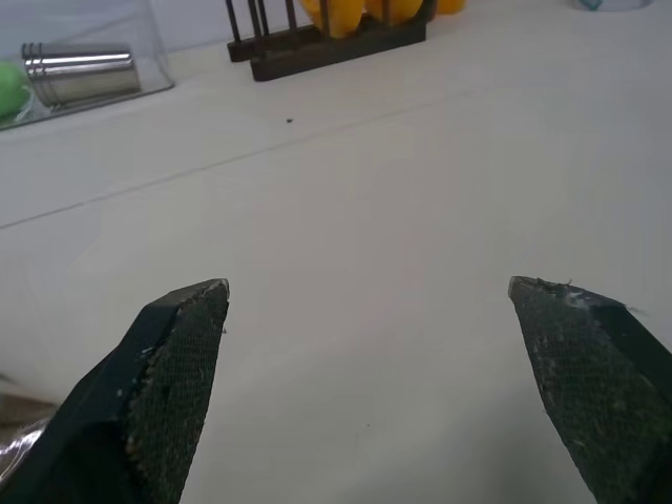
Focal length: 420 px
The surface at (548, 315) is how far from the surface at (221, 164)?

approx. 24.4 cm

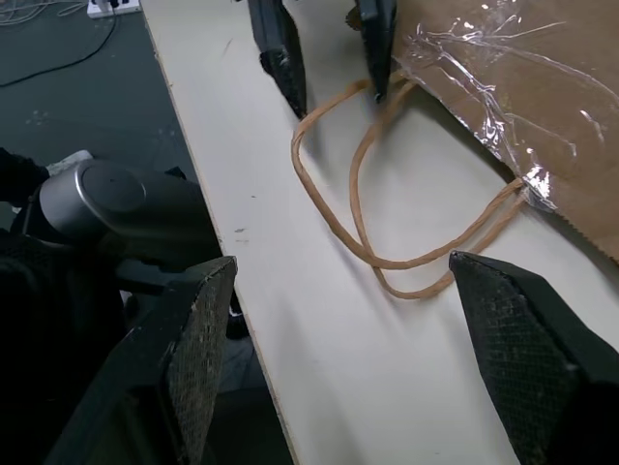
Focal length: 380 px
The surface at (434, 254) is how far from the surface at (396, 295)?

approx. 2.4 cm

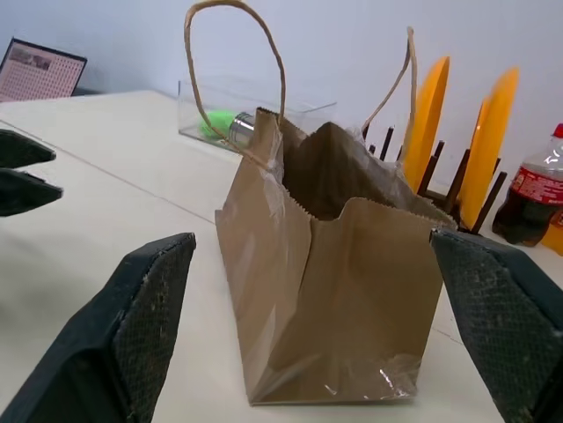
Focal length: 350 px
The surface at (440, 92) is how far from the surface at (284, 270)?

approx. 33.9 cm

